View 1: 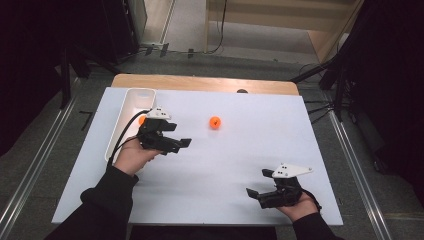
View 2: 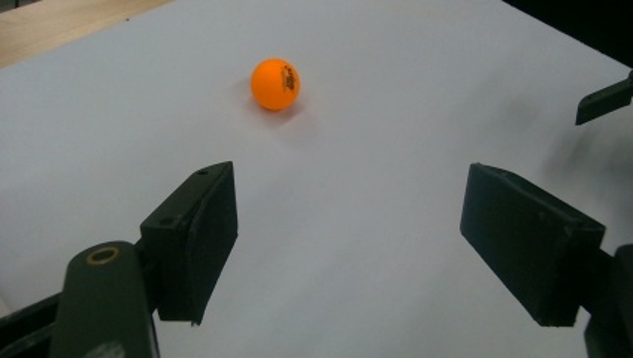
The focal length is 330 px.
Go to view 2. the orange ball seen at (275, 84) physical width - 3.7 centimeters
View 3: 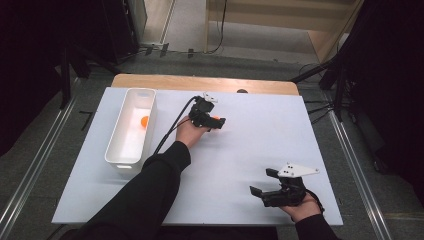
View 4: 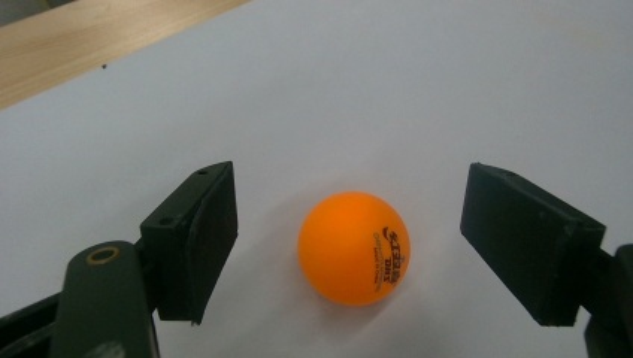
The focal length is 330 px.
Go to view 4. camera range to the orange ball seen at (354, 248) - 10.3 centimeters
